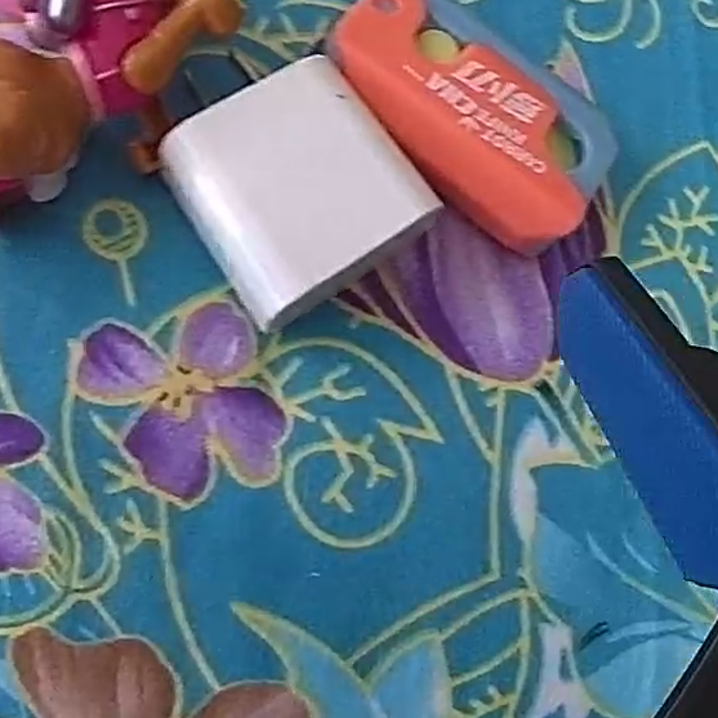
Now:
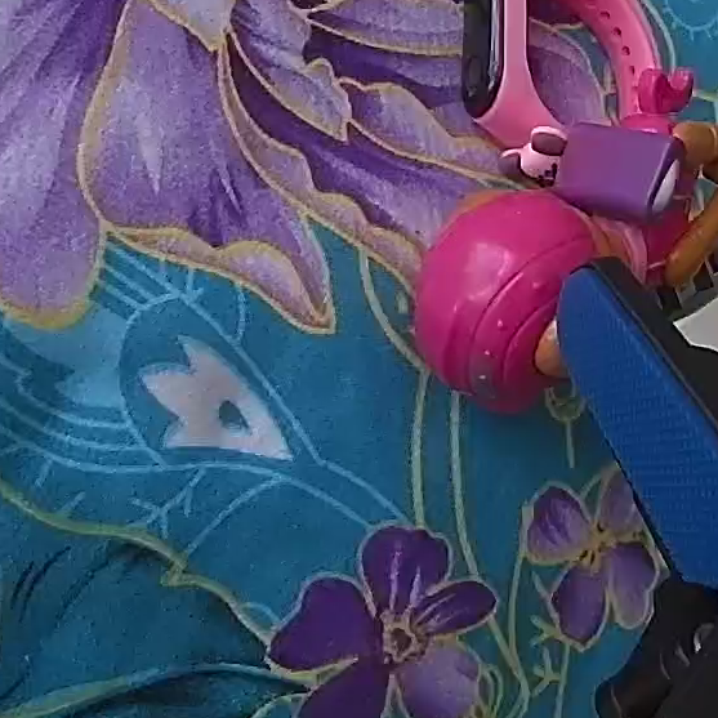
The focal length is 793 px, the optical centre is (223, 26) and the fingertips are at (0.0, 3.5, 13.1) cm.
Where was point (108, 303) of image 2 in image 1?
out of view
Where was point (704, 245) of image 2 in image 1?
[170, 51]
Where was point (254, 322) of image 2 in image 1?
out of view
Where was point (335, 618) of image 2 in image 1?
out of view
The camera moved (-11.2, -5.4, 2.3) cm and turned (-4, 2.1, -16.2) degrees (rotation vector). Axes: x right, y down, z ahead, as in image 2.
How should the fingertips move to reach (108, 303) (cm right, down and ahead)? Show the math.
Match in image 1: out of view, so can't triangulate
Depth by eye ≈ 13.2 cm
Right of the camera ≈ -2.0 cm
Down from the camera ≈ 4.8 cm
Offset = (right, down, depth) - fingertips = (-2.0, 4.8, 13.2) - (0.0, 3.5, 13.1) = (-2.0, 1.3, 0.1) cm
Between the fingers? maybe
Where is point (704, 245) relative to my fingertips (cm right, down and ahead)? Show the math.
Match in image 1: (170, 51)
Lens distortion: too large to triangulate
Depth by eye ≈ 13.2 cm
Right of the camera ≈ 9.5 cm
Down from the camera ≈ 4.3 cm
Offset = (right, down, depth) - fingertips = (9.5, 4.3, 13.2) - (0.0, 3.5, 13.1) = (9.5, 0.8, 0.1) cm
Between the fingers? no
